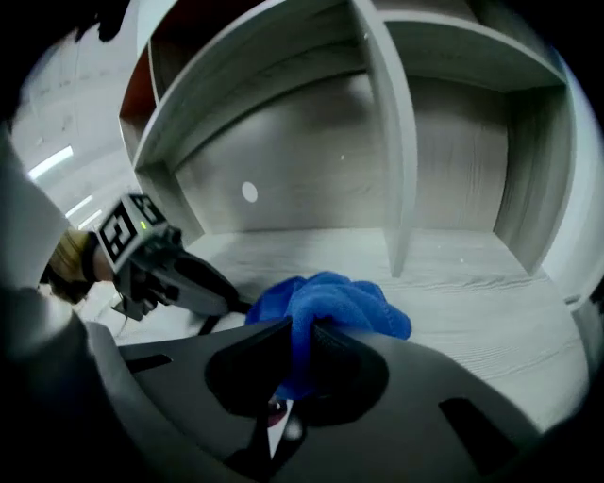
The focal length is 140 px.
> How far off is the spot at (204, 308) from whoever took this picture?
13.8 cm
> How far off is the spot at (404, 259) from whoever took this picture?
14.3 cm
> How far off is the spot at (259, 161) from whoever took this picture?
27.4 cm
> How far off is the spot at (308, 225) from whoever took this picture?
32.7 cm
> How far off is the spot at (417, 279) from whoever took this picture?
14.9 cm
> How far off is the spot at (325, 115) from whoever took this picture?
18.4 cm
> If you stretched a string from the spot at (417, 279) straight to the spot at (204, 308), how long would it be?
26.2 cm
